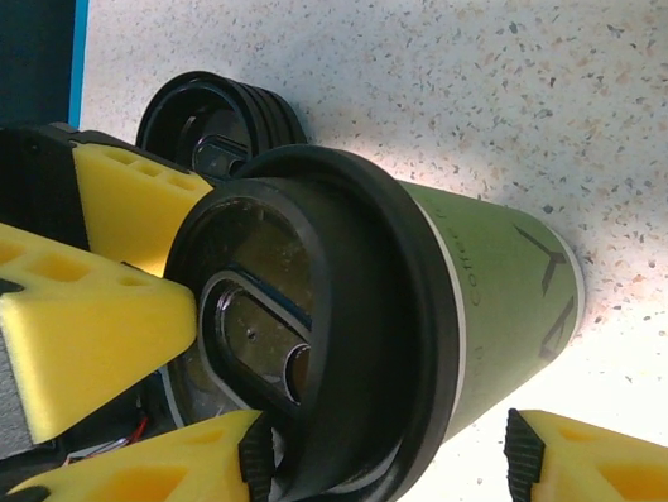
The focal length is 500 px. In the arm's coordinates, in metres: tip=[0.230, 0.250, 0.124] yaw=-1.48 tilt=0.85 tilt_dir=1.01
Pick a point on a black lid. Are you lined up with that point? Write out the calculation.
Black lid: pixel (316, 321)
Going straight down, the gripper lands at: (388, 434)
Error right in the image ≈ -0.003 m
Error up in the image ≈ 0.022 m
Image right, in the arm's axes = (cos(yaw), sin(yaw)) = (cos(-1.48), sin(-1.48)) = (0.091, -0.996)
Image up, in the arm's axes = (-sin(yaw), cos(yaw)) = (0.996, 0.091)
Move = error right × image right + error up × image up = -0.003 × (0.091, -0.996) + 0.022 × (0.996, 0.091) = (0.022, 0.005) m
New position = tip + move = (0.230, 0.250) + (0.022, 0.005) = (0.252, 0.255) m
Length of the move = √(0.022² + 0.005²) = 0.023 m
Lined up (within 0.02 m)? 0.023 ≥ 0.02, so no
